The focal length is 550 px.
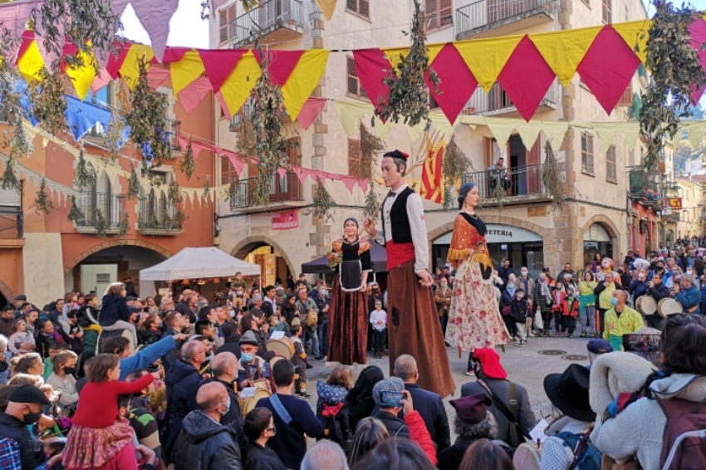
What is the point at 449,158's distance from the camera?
14.2m

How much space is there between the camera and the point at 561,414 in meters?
2.70

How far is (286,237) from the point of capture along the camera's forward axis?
21.1m

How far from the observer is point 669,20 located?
516 centimetres

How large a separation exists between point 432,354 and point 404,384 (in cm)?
145

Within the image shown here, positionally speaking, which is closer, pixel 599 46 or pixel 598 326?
pixel 599 46

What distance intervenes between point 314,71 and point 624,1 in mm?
20589

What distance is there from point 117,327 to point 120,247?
1629 centimetres

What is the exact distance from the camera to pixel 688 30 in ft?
17.7

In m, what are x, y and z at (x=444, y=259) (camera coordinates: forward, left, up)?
(21.67, -3.59, -0.96)

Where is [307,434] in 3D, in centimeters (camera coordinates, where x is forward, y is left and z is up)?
(387, 32, -139)

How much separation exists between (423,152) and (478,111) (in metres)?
2.46

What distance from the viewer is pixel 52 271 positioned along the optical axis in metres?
17.9

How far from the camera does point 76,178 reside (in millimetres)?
12656

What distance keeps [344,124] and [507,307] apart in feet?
17.6

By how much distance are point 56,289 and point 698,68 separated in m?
18.4

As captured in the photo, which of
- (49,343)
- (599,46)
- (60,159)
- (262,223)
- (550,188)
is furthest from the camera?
(262,223)

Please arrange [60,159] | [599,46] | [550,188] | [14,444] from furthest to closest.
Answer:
[60,159], [550,188], [599,46], [14,444]

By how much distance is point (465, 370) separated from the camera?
7.96 metres

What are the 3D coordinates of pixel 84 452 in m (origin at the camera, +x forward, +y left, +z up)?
(3.30, 1.60, -1.30)

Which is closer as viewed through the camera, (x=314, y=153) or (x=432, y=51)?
(x=432, y=51)

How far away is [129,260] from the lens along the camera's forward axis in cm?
2161

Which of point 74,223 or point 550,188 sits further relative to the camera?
point 74,223
